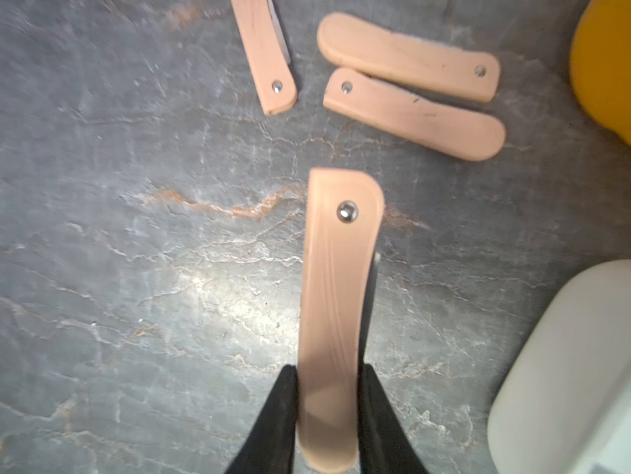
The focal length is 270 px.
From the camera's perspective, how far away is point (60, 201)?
17.3 centimetres

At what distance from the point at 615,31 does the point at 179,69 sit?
0.700ft

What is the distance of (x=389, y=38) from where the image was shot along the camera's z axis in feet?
0.46

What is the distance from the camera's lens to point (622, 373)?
102 mm

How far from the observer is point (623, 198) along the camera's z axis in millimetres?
145

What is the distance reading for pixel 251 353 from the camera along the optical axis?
175mm

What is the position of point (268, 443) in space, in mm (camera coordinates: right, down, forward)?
(-11, 45, 63)

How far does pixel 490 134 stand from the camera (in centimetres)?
13.8

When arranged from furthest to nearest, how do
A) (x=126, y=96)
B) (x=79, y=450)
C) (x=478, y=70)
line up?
(x=79, y=450)
(x=126, y=96)
(x=478, y=70)

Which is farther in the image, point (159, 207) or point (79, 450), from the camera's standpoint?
point (79, 450)

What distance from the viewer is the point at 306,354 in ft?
0.27

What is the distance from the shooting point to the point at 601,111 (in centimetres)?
12.9

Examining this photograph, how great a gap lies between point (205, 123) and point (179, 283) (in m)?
0.09

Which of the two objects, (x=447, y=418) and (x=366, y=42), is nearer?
(x=366, y=42)

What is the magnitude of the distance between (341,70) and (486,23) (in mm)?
83

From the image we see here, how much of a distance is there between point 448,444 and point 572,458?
72 mm

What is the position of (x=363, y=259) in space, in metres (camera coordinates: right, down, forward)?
(0.014, 0.006, 0.077)

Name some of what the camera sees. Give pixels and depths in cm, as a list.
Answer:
- matte white tub (598, 369): 11.5 cm
- peach-pink fruit knife (342, 267): 7.8 cm
- grey marbled table (106, 247): 17.4 cm
